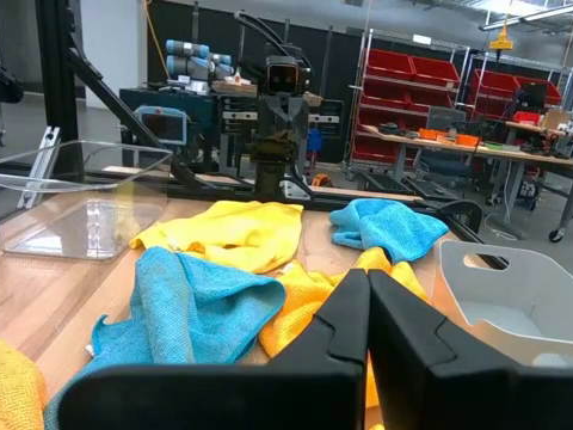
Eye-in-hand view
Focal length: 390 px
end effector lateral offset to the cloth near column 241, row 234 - left: 13 centimetres
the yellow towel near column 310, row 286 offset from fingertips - left: 3 centimetres, then down: 15 centimetres, then forward: 25 centimetres
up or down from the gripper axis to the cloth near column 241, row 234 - down
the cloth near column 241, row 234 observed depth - 50 centimetres
